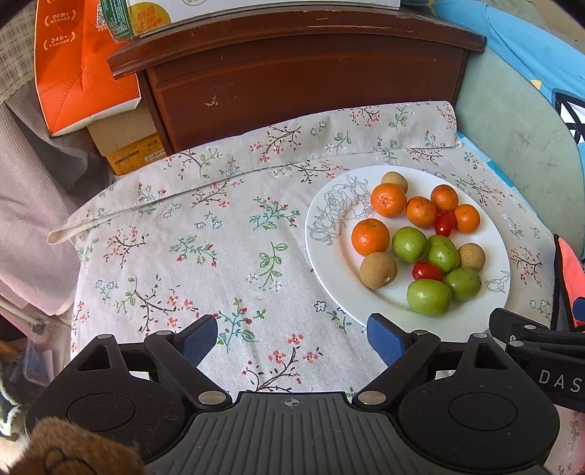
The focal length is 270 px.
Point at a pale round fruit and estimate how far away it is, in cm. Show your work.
Pixel: (378, 269)
Opposite edges: (361, 279), (394, 259)
Size in pixels = √((394 − 361)² + (279 − 259)²) = 39 px
Actual size ≈ 2.9 cm
Depth = focal length × actual size ÷ size in pixels = 270 × 2.9 ÷ 39 = 20.1 cm
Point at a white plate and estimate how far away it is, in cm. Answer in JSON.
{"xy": [342, 203], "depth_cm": 25.6}
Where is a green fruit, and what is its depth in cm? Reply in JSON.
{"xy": [427, 296], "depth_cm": 17.9}
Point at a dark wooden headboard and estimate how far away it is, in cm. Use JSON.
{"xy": [232, 73], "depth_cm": 24.4}
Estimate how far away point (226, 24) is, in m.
0.185
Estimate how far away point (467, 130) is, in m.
0.358
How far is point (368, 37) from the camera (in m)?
0.237
